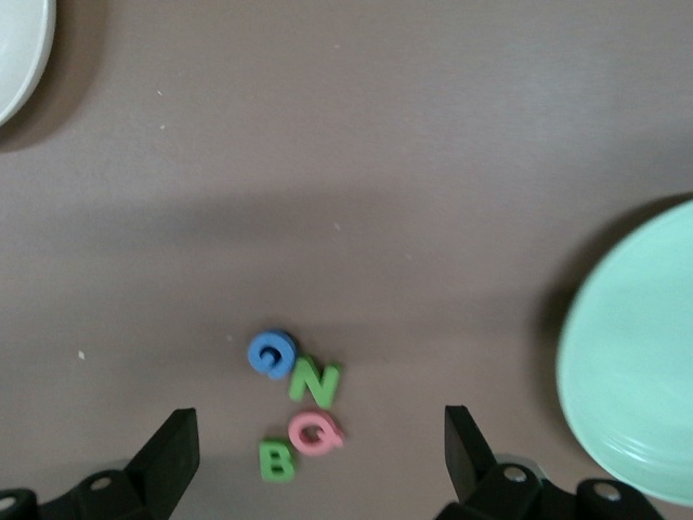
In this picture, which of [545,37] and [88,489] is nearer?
[88,489]

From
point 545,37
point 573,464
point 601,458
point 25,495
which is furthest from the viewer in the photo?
point 573,464

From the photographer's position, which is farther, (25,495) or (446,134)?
(446,134)

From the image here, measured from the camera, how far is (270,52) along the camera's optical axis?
248 millimetres

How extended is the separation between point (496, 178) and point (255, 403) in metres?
0.224

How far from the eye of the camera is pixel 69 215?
0.281 metres

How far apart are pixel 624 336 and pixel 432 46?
0.215 m

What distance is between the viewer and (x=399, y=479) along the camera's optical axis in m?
0.304

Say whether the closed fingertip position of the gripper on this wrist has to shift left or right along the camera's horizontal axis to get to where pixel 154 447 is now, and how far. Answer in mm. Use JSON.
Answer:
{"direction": "left", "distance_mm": 45}

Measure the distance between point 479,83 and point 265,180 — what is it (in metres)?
0.140

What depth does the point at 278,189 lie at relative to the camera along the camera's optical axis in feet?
0.870

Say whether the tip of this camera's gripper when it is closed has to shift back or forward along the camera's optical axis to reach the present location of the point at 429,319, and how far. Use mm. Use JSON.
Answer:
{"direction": "forward", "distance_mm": 111}

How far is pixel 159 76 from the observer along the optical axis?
0.256m

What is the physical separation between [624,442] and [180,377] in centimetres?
30.5

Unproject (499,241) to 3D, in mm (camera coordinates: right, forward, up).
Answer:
(94, 261, 13)

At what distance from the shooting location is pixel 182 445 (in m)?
0.134

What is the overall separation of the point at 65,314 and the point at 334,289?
0.640 feet

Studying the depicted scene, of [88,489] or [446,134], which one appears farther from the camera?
[446,134]

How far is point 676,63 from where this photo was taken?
0.762 ft

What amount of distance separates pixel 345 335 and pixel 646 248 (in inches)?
7.60

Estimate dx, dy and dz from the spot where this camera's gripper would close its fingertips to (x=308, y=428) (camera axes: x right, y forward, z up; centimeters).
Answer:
(-1.9, 13.6, -6.0)

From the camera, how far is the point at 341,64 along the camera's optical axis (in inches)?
9.70

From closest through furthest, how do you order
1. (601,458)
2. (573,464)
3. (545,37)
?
(545,37) < (601,458) < (573,464)

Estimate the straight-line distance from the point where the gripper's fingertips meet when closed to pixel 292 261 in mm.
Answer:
128

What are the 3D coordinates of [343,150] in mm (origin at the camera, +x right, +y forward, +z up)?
(-3, 257, 68)

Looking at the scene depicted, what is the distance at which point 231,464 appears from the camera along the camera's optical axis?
1.028ft

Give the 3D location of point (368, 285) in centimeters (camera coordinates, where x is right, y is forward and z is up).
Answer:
(1.3, 27.4, -1.5)
